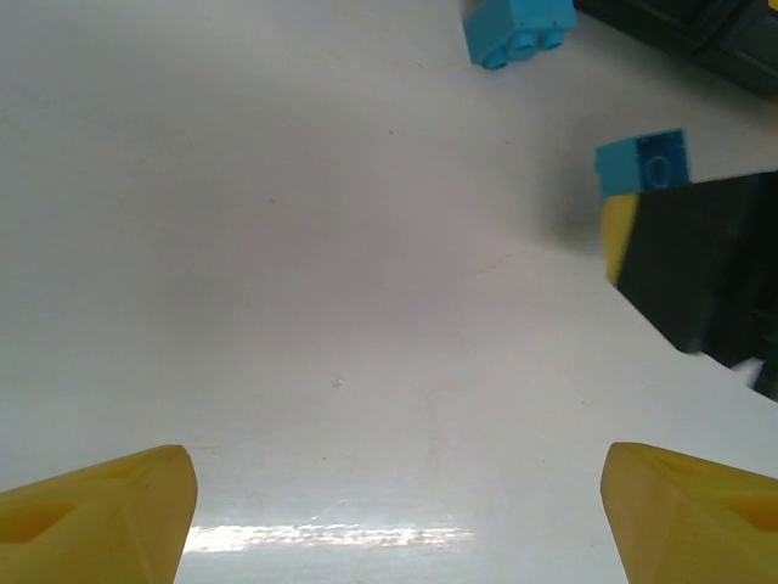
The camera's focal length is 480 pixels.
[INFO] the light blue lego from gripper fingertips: 6.3 in
